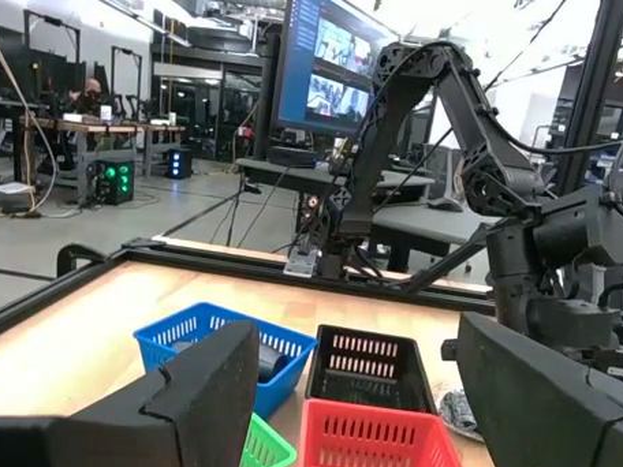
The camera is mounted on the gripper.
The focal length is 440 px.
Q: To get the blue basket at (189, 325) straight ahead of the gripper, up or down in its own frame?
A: For pointing at the blue basket at (189, 325), the required vertical shift in the gripper's frame is down.
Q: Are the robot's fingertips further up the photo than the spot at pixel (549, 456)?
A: Yes.
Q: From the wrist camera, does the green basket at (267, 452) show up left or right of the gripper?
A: To center on the green basket at (267, 452), the arm must translate left.
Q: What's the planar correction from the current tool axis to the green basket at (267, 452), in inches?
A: The in-plane displacement from the gripper axis to the green basket at (267, 452) amounts to 1.8 inches left and 7.3 inches down.
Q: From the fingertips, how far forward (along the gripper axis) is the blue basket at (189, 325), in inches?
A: In the gripper's forward direction, the gap from the tips to the blue basket at (189, 325) measures 13.5 inches.
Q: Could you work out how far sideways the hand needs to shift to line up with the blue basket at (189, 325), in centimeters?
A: The lateral offset of the blue basket at (189, 325) from the gripper fingertips is 15.4 centimeters left.
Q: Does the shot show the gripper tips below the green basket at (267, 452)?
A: No.
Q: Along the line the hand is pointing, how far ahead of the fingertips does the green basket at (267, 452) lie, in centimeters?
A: Ignoring sideways offset, the green basket at (267, 452) is ahead of the fingertips along the gripper's pointing direction by 14.8 centimeters.
